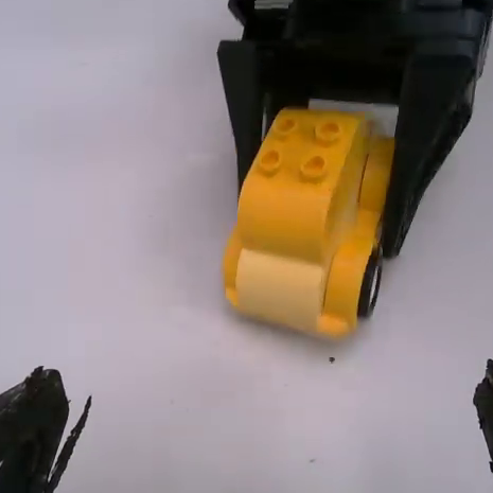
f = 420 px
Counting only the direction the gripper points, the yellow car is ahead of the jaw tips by 56 millimetres.
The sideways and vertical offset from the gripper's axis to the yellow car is 8 millimetres to the right and 20 millimetres up.
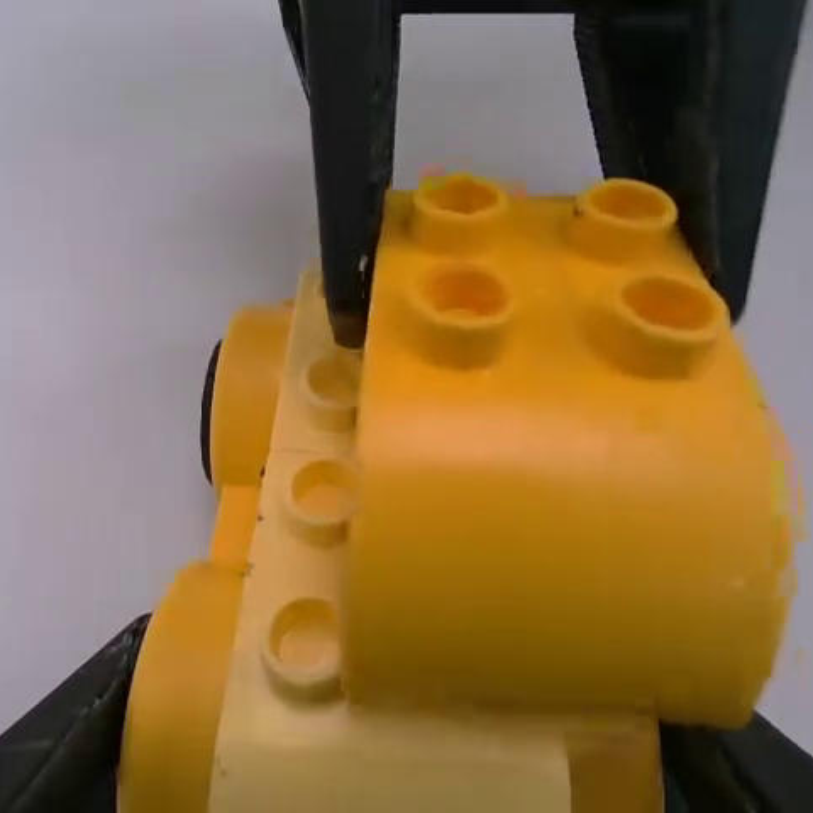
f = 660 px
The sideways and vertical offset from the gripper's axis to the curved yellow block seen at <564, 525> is 16 millimetres to the right and 43 millimetres up.
